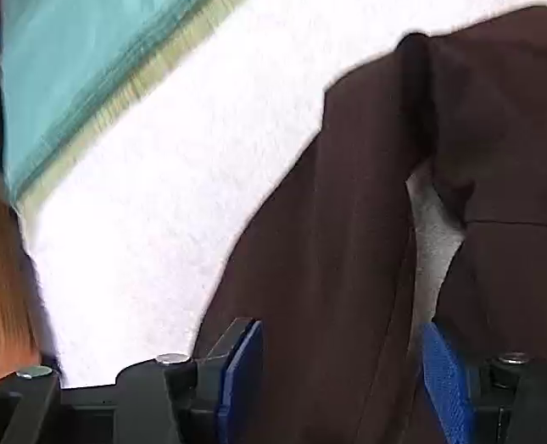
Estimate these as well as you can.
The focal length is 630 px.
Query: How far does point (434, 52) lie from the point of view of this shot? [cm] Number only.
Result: 19.3
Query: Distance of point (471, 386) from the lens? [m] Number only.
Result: 0.096
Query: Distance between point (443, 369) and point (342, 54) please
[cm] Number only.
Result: 16.0
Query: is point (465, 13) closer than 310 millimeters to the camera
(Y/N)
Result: Y.
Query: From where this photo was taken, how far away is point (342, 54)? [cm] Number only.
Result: 24.0
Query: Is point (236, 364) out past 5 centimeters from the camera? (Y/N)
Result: Y.
